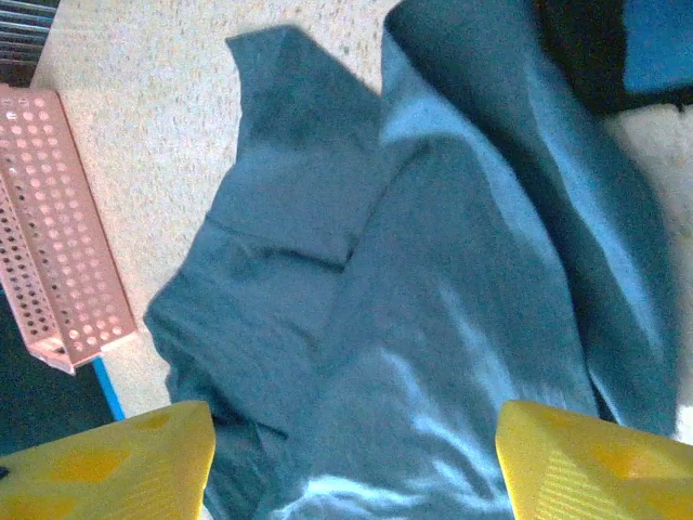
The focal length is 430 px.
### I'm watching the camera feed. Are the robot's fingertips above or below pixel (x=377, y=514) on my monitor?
above

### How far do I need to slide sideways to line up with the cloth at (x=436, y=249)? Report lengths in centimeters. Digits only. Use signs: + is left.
-4.1

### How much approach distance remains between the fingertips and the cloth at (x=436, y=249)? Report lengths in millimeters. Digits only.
119

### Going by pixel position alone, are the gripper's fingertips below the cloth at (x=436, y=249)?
yes

